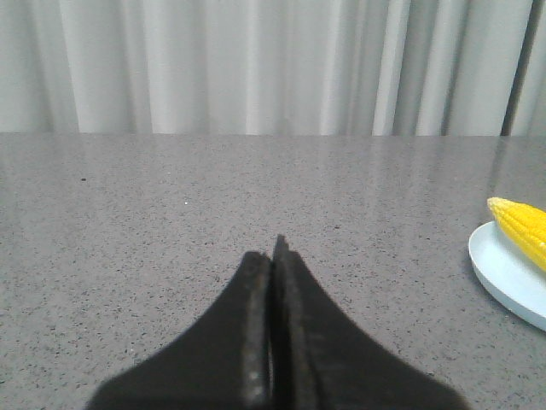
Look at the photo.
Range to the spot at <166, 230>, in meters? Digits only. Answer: 0.464
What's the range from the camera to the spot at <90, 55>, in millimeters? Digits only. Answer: 720
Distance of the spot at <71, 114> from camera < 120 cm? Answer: yes
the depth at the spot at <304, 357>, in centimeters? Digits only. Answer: 7.1
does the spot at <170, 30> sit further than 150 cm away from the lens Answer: no
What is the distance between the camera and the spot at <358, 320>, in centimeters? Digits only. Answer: 34.0
